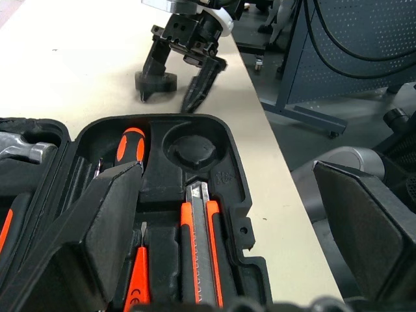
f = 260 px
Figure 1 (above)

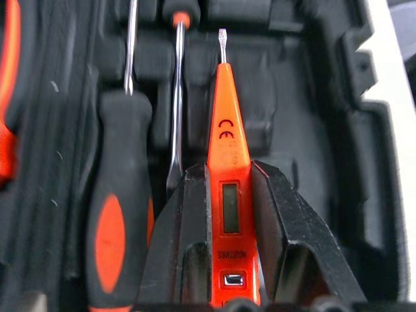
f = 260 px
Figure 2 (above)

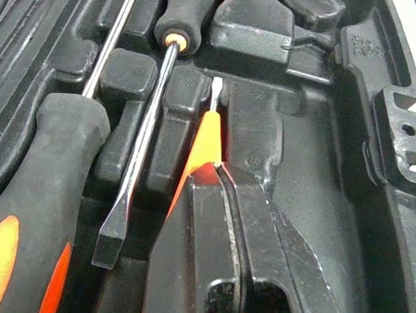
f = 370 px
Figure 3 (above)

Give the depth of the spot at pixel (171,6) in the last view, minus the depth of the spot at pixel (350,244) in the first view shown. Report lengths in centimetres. 7.6cm.
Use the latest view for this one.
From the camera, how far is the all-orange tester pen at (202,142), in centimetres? 11.6cm.
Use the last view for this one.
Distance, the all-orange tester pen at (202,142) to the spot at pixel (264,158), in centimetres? 2.1cm.
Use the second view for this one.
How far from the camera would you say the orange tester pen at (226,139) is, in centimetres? 9.8cm.
